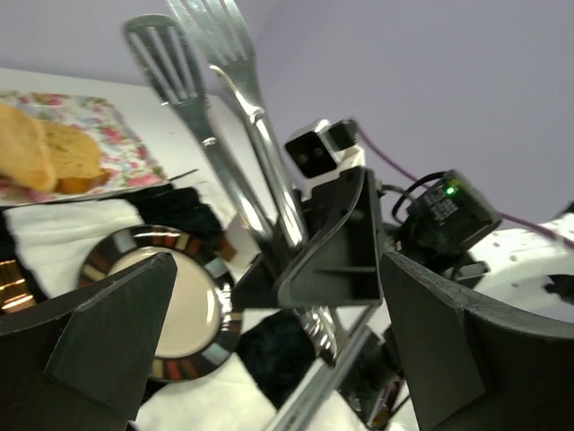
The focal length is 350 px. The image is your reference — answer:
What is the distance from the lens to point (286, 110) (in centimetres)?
93.9

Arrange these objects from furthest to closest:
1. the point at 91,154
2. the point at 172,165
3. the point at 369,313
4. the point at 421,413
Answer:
the point at 369,313 > the point at 172,165 > the point at 91,154 > the point at 421,413

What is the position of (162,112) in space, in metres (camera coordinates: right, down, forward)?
(-0.280, -0.238, 0.772)

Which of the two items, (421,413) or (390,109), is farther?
(390,109)

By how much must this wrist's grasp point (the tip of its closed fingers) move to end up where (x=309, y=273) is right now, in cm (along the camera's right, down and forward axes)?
(1.8, 1.7, 6.9)

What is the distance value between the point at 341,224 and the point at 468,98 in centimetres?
64.8

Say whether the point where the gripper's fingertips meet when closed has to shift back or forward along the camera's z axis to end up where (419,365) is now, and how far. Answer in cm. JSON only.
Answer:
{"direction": "back", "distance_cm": 4.4}

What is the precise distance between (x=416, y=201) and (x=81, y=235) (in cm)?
40.0

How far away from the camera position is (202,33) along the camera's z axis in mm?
183

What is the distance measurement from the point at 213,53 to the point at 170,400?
1.197 ft

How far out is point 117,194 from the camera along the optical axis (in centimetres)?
53.5

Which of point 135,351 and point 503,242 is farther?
point 503,242

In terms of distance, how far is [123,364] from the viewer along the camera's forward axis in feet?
0.337

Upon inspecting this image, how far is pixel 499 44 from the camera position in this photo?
67.7 cm

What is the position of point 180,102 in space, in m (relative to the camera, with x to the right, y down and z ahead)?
(-0.066, -0.072, 0.213)

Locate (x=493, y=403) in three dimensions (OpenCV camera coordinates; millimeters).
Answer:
(41, 36, 69)

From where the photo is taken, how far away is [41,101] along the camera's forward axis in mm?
560

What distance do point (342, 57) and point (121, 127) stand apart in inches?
20.72

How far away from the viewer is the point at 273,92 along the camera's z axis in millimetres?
944

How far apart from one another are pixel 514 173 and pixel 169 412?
750mm

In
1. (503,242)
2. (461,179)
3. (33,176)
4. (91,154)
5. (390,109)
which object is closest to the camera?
(461,179)

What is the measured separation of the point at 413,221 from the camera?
0.310 meters

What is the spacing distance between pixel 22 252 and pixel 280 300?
0.348 m

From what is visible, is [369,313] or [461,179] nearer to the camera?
[461,179]

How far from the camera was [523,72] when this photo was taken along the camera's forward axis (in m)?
0.669

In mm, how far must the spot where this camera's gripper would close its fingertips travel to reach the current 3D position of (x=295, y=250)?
84

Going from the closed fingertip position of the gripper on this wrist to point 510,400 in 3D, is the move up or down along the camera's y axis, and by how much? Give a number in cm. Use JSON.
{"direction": "down", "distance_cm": 1.7}
